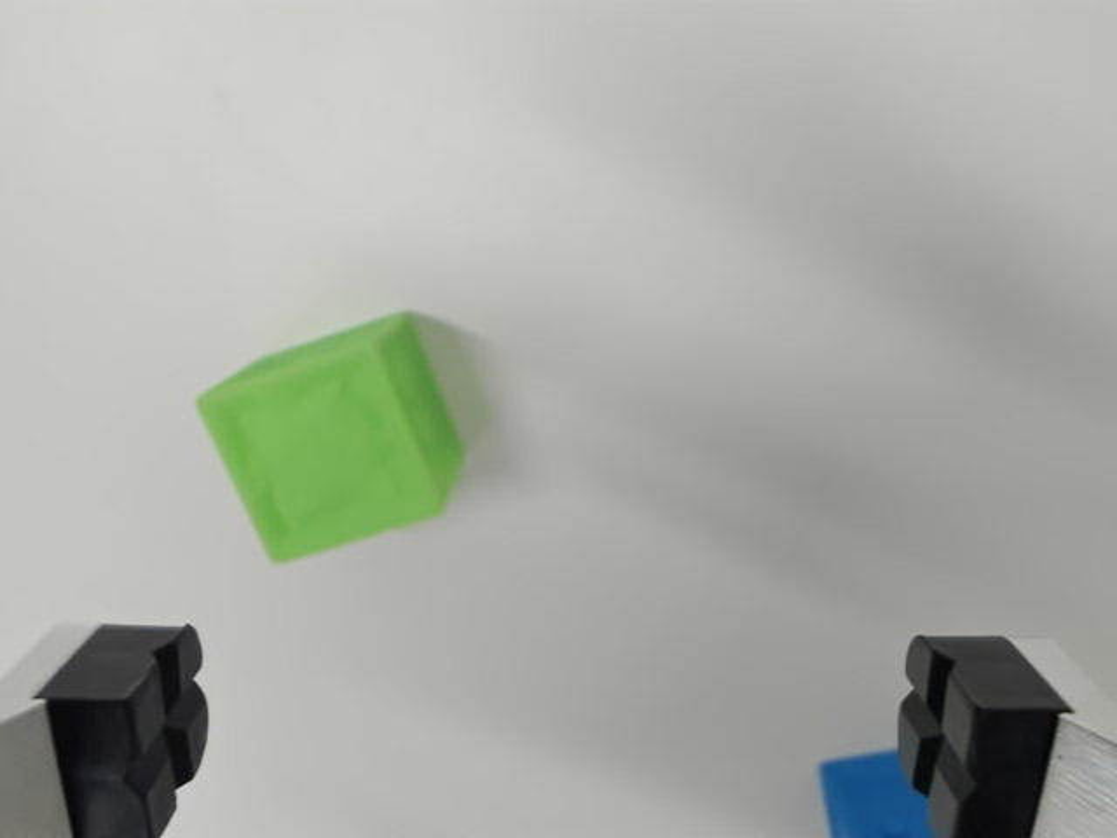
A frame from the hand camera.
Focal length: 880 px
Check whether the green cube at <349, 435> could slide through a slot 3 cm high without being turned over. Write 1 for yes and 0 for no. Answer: 0
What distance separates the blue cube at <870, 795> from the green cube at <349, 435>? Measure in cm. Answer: Around 22.3 cm
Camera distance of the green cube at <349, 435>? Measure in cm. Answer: Around 25.2 cm
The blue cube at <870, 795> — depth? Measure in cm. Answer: Around 31.7 cm
